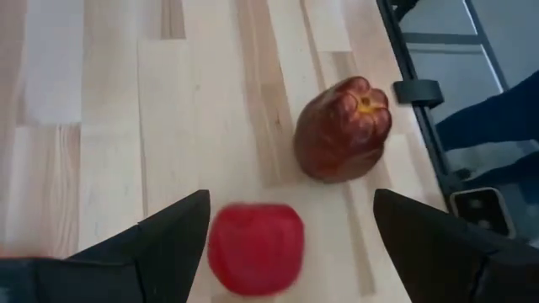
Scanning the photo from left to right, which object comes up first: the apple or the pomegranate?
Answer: the apple
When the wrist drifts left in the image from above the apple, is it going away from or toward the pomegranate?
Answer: away from
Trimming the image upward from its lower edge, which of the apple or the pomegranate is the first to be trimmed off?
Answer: the apple
